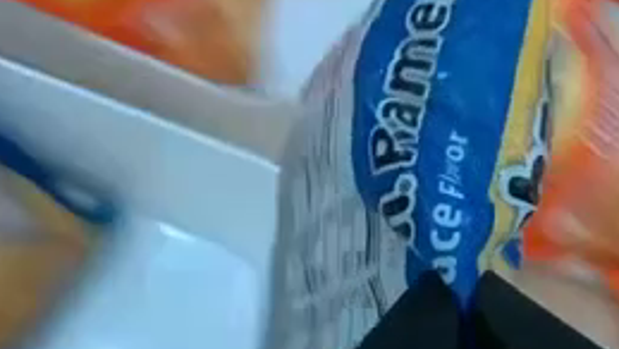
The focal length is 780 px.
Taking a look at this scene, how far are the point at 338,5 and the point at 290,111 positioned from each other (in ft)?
0.33

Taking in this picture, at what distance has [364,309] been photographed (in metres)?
0.11

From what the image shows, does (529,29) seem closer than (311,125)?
Yes

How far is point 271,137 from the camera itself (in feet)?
0.90

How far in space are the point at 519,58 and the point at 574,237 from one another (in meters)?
0.20

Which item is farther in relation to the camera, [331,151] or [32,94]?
[32,94]

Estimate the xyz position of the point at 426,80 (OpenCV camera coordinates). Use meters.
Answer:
(0.018, -0.014, 0.113)

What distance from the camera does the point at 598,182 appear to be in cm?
29.2

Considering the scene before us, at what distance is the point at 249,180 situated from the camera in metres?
0.23

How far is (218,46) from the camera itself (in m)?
0.29

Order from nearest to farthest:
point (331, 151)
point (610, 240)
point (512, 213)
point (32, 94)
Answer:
1. point (512, 213)
2. point (331, 151)
3. point (32, 94)
4. point (610, 240)

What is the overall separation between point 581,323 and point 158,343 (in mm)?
167

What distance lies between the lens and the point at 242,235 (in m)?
0.28

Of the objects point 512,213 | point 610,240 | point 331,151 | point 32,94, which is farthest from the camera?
point 610,240

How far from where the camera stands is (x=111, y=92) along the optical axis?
0.28 meters

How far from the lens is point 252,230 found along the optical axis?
0.27 metres

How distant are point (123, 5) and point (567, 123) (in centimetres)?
17.0

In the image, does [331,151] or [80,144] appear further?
[80,144]

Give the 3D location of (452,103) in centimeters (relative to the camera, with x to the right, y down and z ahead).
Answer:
(2.1, -1.0, 11.0)

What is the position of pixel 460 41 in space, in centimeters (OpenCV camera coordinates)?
(2.3, -2.0, 11.4)

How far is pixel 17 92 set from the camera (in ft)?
0.77

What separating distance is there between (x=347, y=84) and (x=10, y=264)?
0.16 m

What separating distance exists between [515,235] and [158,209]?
0.19 metres
